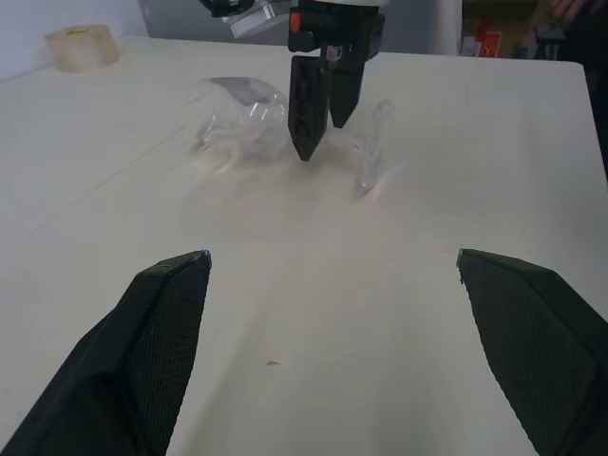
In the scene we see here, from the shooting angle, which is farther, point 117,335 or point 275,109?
point 275,109

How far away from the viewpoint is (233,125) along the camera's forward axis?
348mm

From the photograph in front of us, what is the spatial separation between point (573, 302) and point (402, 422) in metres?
0.11

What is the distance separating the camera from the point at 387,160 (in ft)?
1.06

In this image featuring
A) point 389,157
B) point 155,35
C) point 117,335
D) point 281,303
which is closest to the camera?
point 117,335

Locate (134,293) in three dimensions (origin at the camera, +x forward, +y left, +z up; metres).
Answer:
(0.071, 0.032, -0.012)

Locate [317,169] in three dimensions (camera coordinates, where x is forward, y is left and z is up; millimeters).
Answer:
(325, -12, 52)

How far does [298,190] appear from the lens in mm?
308

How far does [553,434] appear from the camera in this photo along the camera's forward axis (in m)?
0.07

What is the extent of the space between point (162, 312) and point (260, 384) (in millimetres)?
128

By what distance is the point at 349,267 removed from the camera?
239 millimetres

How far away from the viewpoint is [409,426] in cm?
15.6

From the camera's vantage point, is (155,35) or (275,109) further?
(155,35)

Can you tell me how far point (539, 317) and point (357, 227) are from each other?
0.660ft

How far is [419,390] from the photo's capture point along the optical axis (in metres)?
0.17

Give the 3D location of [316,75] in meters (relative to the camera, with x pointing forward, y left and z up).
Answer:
(0.244, -0.008, 0.101)

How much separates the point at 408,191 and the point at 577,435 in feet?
0.80

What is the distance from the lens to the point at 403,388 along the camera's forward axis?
0.17 metres

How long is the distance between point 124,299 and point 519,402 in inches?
3.14

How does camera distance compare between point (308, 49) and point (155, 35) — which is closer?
point (308, 49)

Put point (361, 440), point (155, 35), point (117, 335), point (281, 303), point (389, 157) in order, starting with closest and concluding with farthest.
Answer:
point (117, 335)
point (361, 440)
point (281, 303)
point (389, 157)
point (155, 35)

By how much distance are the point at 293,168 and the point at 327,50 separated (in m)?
0.11

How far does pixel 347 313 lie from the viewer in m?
0.21
